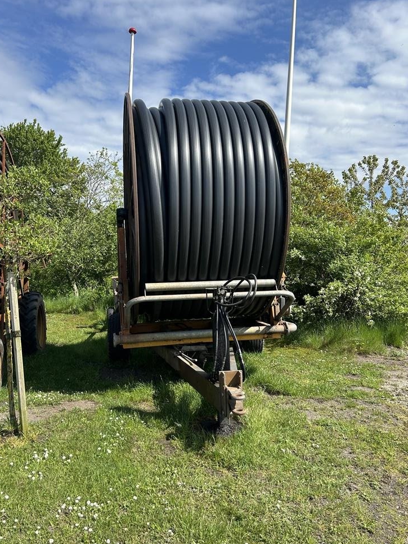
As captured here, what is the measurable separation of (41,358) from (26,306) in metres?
0.92

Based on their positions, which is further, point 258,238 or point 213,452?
point 258,238

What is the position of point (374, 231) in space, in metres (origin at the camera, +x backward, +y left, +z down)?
(-9.49, -3.66, -0.87)

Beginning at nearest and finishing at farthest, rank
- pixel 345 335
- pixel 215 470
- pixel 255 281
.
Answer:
pixel 215 470
pixel 255 281
pixel 345 335

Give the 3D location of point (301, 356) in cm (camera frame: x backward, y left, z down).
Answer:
(-732, -163, 142)

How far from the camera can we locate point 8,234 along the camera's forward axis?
415cm

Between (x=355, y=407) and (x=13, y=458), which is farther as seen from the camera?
(x=355, y=407)

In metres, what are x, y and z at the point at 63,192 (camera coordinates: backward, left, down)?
(-15.71, 5.02, -2.85)

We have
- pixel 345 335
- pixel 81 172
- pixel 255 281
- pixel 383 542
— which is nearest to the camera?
pixel 383 542

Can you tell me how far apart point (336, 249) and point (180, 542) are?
7.02m

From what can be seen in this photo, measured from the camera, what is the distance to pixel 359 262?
862cm

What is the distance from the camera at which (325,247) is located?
8.90 meters

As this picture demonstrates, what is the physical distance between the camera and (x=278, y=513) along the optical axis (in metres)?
3.03

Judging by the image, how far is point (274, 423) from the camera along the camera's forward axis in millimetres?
4410

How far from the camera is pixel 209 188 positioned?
15.9ft

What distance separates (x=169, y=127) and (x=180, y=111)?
0.33 metres

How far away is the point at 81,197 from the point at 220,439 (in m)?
13.8

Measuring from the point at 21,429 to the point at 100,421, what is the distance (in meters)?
0.75

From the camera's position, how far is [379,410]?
4.97 meters

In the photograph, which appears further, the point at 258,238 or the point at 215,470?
the point at 258,238

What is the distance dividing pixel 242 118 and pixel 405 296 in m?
5.14

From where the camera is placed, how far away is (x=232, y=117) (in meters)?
5.23

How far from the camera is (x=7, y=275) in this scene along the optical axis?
436 centimetres
